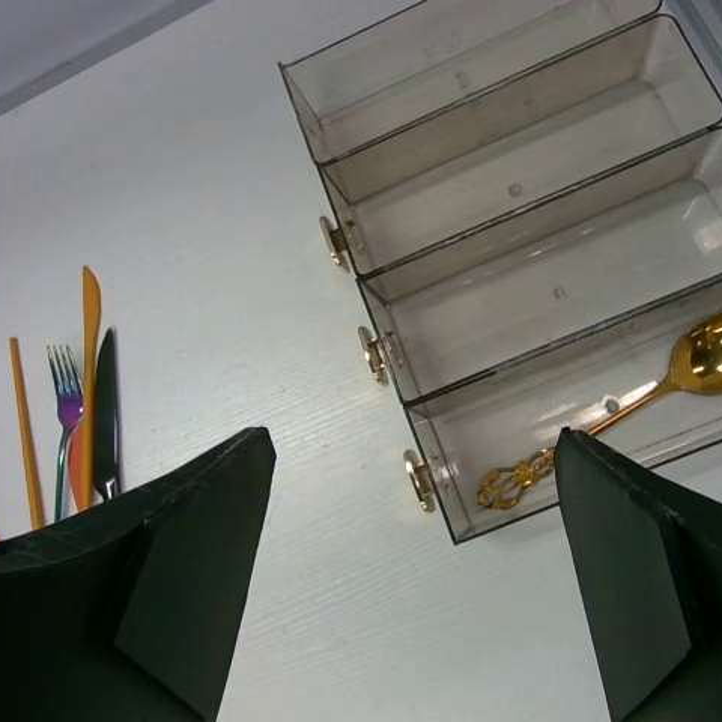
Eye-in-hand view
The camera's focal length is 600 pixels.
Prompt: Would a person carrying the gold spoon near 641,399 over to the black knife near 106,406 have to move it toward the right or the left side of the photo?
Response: left

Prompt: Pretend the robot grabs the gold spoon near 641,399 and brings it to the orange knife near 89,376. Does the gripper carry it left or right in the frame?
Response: left

